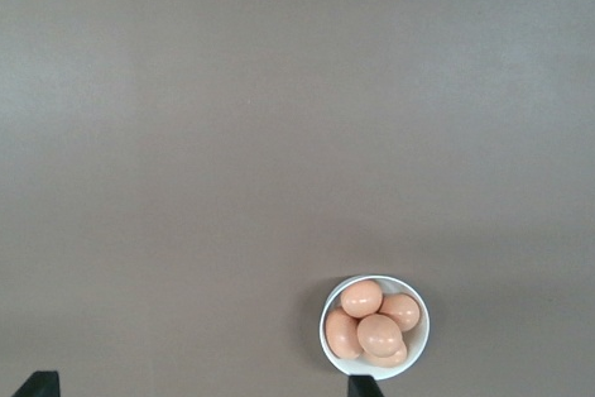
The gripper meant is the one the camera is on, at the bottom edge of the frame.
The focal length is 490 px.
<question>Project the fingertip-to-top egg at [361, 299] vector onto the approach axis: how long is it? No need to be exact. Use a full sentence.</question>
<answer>The forward distance from the fingertips along the tool axis to the top egg at [361, 299] is 345 millimeters.</answer>
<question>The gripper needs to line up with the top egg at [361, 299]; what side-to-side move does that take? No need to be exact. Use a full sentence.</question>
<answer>Seen from the wrist camera, the top egg at [361, 299] is offset from the fingertips by 142 millimeters to the right.</answer>
